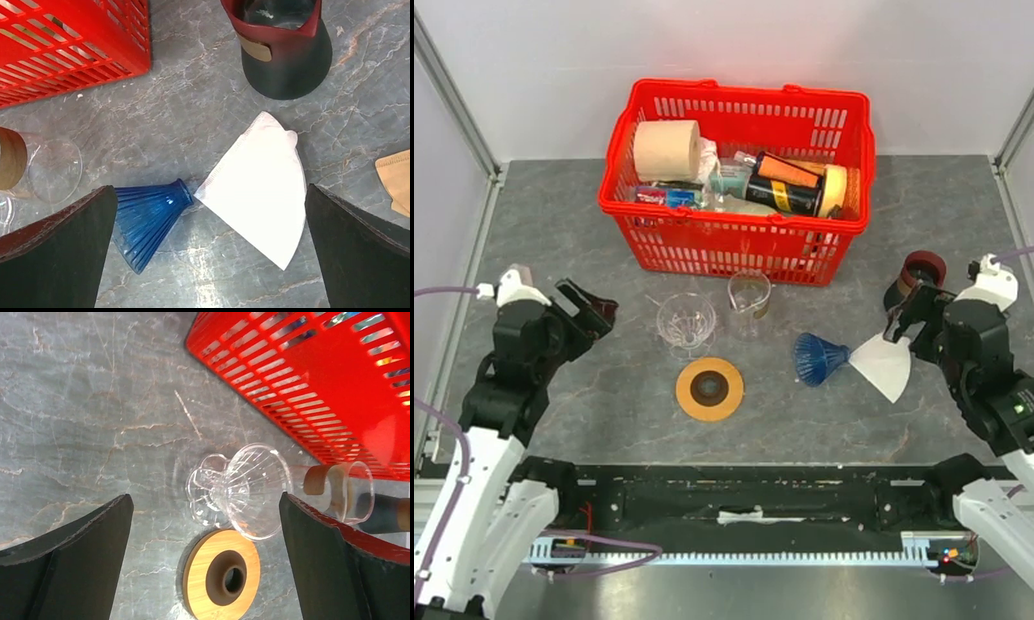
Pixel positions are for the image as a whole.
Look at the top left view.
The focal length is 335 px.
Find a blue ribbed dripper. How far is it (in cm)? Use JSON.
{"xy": [147, 217], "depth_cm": 31.3}
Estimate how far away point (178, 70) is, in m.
0.387
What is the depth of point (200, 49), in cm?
38.3
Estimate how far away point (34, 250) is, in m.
0.082
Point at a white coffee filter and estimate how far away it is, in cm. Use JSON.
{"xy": [259, 189], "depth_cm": 33.1}
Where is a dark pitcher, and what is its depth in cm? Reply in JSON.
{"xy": [282, 34], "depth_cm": 22.7}
